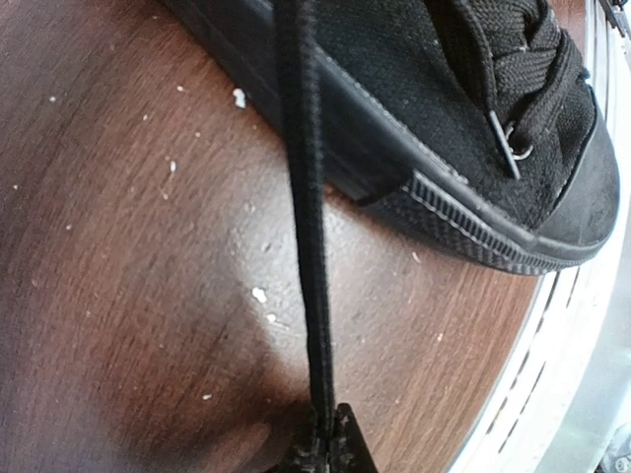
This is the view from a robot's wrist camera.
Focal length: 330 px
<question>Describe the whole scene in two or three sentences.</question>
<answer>A black lace-up shoe rests on a brown wood-look surface dotted with small pale specks. A long black lace or cord runs down the middle of the view to dark gripper tips at the bottom. On the right, a pale strip with dark slots runs along the edge of the brown surface.</answer>
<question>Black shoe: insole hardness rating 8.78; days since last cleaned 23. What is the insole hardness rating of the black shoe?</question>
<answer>It is 8.78.</answer>
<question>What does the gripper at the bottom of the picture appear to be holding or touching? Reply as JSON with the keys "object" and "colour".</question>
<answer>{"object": "shoelace or flat cord", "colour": "black"}</answer>
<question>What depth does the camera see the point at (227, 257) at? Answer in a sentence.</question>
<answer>It's 8.0 cm away.</answer>
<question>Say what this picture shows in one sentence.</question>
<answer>It shows a close-up of a black shoe on a brown wood-look surface, with a black lace or cord stretching down to the gripper.</answer>
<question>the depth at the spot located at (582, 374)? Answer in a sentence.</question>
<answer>It's about 19.5 cm away.</answer>
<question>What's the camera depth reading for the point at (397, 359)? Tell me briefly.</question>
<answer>Roughly 10.8 cm from the viewpoint.</answer>
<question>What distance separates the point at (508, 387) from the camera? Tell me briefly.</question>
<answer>Depth: 14.6 cm.</answer>
